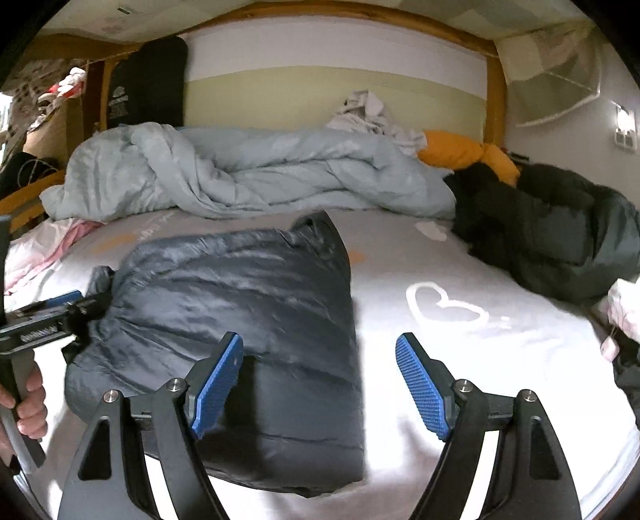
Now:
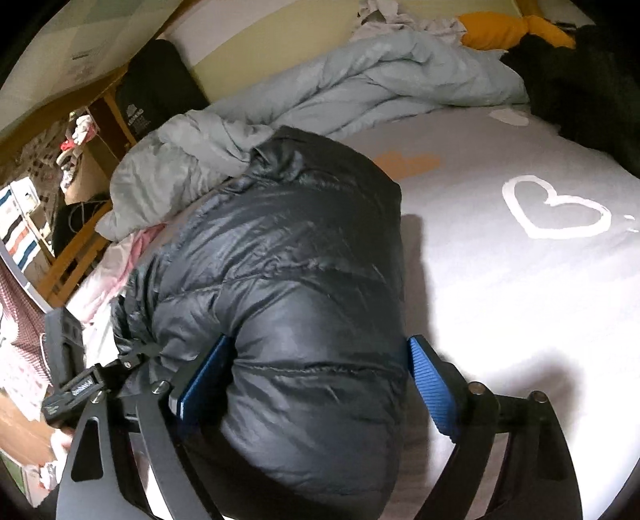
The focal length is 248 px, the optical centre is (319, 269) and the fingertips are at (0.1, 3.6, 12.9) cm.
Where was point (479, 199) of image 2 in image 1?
[389, 293]
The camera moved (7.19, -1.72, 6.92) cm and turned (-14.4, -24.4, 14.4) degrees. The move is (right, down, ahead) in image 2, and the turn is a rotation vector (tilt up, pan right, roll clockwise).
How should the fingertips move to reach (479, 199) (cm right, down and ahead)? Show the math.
In image 1: (389, 293)
Lens distortion: too large to triangulate
Estimated depth ≈ 21.9 cm
Right of the camera ≈ 17.3 cm
Down from the camera ≈ -7.6 cm
Offset = (right, down, depth) - fingertips = (17.3, -7.6, 21.9) - (0.1, 3.6, 12.9) = (17.2, -11.2, 9.0) cm
Between the fingers? no
